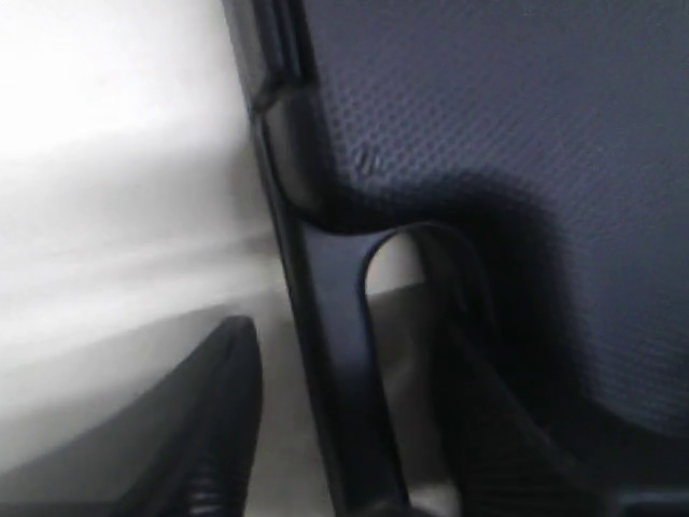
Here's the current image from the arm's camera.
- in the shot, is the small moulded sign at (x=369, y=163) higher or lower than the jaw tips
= higher
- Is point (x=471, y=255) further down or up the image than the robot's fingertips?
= up
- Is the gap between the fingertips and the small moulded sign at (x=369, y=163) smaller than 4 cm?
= no
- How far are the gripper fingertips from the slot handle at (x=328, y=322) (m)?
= 0.021
